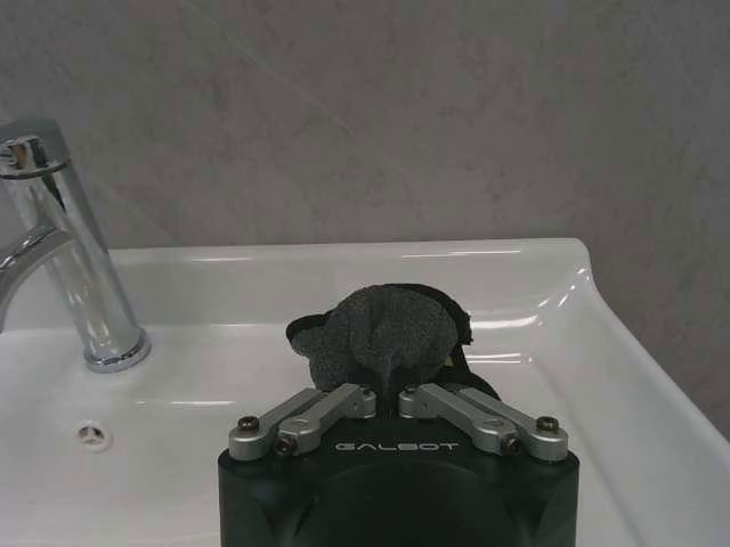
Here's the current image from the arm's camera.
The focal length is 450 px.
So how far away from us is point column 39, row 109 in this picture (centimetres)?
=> 33.9 centimeters
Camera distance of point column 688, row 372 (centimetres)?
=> 49.3 centimeters
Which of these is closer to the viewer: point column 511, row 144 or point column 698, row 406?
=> point column 511, row 144
